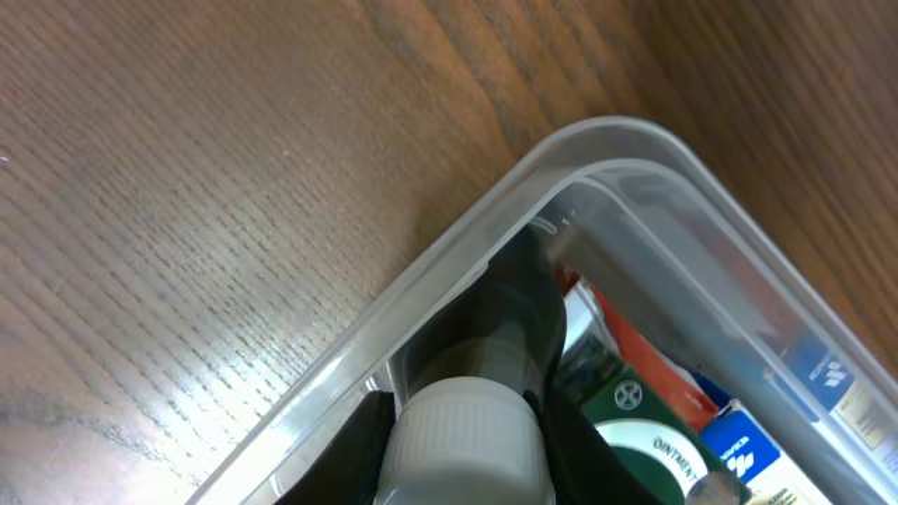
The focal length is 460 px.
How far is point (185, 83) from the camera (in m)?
0.165
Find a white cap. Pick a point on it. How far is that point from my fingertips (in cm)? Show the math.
Where the fingertips would meet: pixel (448, 415), depth ≈ 9.5 cm
White cap: pixel (466, 455), depth ≈ 6.9 cm
Forward = object depth − fingertip depth = 6.9 − 9.5 = -2.6 cm
Right of the fingertips ≈ 0.3 cm
Down from the fingertips ≈ -0.3 cm
Straight-line distance = √(forward² + right² + down²) = √((-2.6)² + 0.3² + (-0.3)²) = 2.6 cm
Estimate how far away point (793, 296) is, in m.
0.191
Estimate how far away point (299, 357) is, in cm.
18.5
